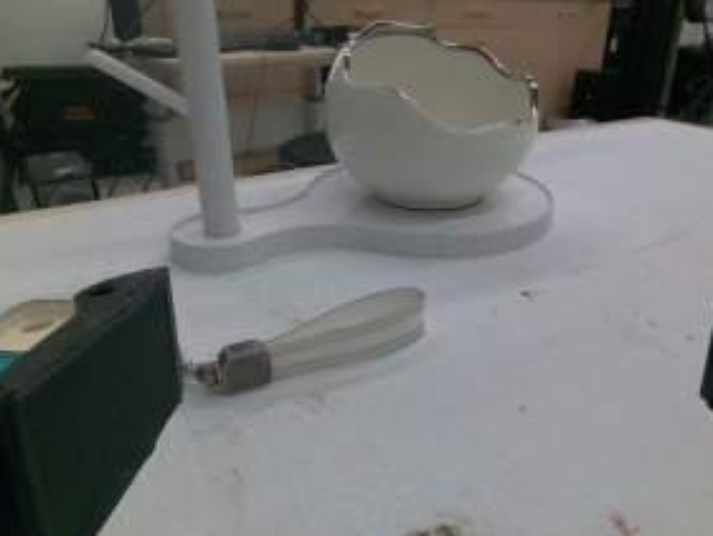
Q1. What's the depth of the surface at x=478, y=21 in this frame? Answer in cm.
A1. ~248.3 centimeters

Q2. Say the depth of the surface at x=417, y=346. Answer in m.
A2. ~0.234 meters

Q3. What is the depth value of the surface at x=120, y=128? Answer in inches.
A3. ~90.0 inches

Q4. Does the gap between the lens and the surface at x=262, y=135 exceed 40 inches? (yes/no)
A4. Yes

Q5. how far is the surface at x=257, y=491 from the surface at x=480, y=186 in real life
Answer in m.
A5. ~0.227 meters

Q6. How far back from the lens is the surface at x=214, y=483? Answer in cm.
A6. ~16.9 centimeters

